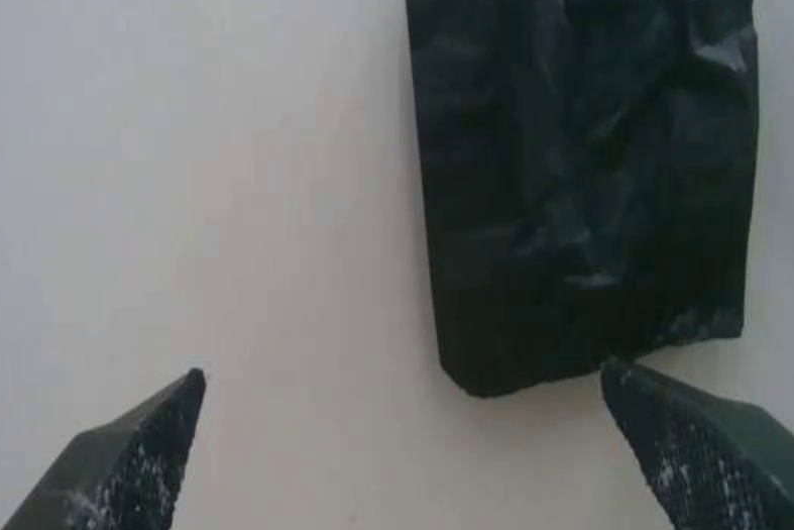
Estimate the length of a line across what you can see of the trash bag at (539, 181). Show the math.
Real size: about 29.0 cm
Endpoints: (423, 181), (753, 181)
Apparent size = 753 - 423 = 330 px
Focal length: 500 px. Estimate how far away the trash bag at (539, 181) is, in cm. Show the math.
Distance from the camera = focal length * real size / apparent size = 500 * 29.0 / 330 = 43.9 cm
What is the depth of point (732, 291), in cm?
46.1
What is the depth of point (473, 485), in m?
0.517
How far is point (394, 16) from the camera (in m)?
0.441
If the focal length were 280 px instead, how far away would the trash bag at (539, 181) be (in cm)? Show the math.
Distance from the camera = focal length * real size / apparent size = 280 * 29.0 / 330 = 24.6 cm
